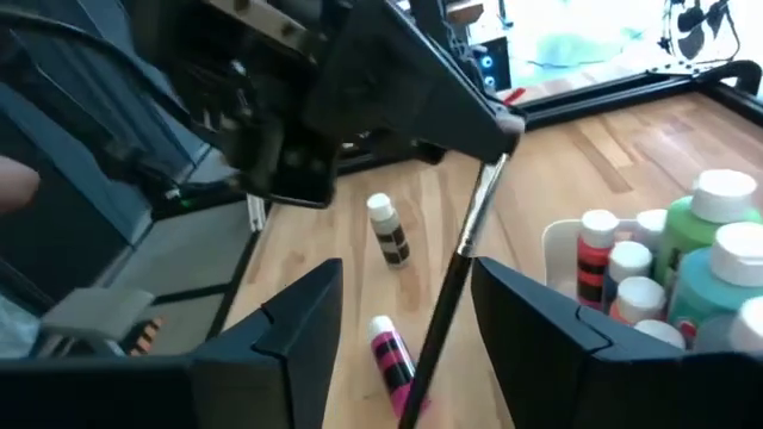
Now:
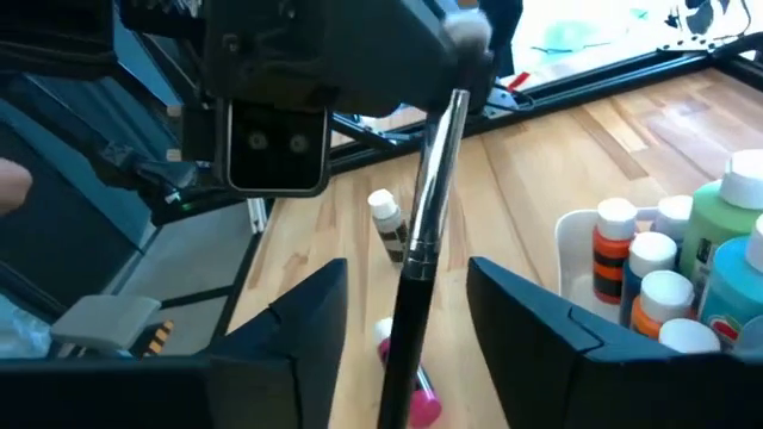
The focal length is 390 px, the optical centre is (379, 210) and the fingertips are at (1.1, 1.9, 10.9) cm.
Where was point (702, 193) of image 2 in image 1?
[675, 207]
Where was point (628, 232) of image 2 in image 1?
[609, 241]
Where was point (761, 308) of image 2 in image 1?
[718, 311]
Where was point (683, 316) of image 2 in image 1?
[654, 317]
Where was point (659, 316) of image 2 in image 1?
[634, 317]
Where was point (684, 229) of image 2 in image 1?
[659, 239]
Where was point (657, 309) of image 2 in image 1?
[632, 311]
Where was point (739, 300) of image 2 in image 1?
[702, 304]
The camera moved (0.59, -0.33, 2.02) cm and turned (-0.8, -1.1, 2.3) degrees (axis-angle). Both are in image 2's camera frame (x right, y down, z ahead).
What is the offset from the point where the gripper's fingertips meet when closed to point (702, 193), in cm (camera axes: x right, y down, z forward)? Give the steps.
Match in image 1: (675, 207)
Lens distortion: small, but the parallax is too slight for a reliable depth
Depth by eye ≈ 23.8 cm
Right of the camera ≈ 20.0 cm
Down from the camera ≈ -1.0 cm
From the fingertips = (right, down, depth) − fingertips = (20.0, -1.0, 23.8) − (1.1, 1.9, 10.9) = (18.9, -2.9, 12.9) cm
Would the fingertips close on that exact spot? no
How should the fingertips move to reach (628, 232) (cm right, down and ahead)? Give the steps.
Match in image 1: (609, 241)
Lens distortion: small
Without the rotation = (609, 241) rotated by (0.8, 1.1, -2.3) degrees = (620, 226)
Parallax in x = 620 − 628 = -8 px, too small to triangulate
Depth by eye ≈ 29.2 cm
Right of the camera ≈ 18.9 cm
Down from the camera ≈ 1.7 cm
From the fingertips = (right, down, depth) − fingertips = (18.9, 1.7, 29.2) − (1.1, 1.9, 10.9) = (17.8, -0.2, 18.3) cm
Would the fingertips close on that exact spot? no
